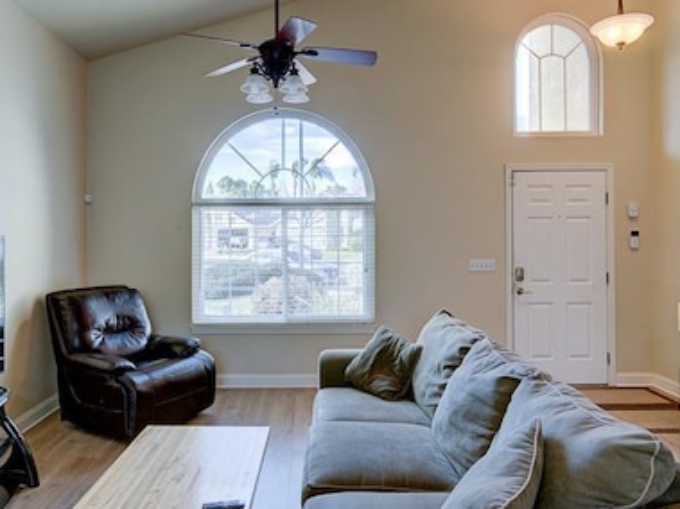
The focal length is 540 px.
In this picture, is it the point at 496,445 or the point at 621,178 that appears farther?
the point at 621,178

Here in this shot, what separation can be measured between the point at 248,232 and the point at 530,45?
330 centimetres

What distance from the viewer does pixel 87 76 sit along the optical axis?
198 inches

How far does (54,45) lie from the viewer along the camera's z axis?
4405 millimetres

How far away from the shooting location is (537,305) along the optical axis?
17.7ft

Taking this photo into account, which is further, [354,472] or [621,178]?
[621,178]

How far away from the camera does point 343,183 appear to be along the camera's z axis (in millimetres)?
5229

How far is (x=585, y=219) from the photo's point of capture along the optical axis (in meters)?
5.37

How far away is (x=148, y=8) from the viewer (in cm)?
424

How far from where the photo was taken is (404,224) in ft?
17.2

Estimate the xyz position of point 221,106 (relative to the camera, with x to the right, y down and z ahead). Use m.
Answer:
(-1.15, -1.43, 5.08)

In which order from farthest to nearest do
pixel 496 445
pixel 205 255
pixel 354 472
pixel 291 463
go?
pixel 205 255, pixel 291 463, pixel 354 472, pixel 496 445

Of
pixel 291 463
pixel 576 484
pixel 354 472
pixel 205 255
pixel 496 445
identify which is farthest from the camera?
pixel 205 255

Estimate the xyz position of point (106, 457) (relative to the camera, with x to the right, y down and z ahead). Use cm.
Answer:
(-156, 135, 357)

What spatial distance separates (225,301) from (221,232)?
67 centimetres

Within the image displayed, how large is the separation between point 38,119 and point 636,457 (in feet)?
14.8

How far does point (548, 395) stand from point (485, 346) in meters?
0.70

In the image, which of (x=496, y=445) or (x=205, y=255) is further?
(x=205, y=255)

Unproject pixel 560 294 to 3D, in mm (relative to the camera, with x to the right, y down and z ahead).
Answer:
(2084, 371, 5391)

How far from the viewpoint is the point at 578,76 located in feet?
17.8

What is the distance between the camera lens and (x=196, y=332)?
513 cm

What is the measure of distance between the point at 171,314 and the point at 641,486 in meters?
4.37

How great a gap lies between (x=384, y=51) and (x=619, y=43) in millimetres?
1959
